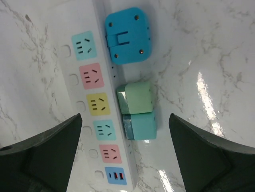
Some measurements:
Projected onto the approach axis, the distance from the fingertips to the teal cube plug at x=140, y=126 comes to 3 centimeters.
From where the picture was taken, the blue flat plug at x=127, y=36 is about 20 centimeters away.
The straight-line distance between the gripper tips and the light green cube plug at x=135, y=98 is 7 centimeters.
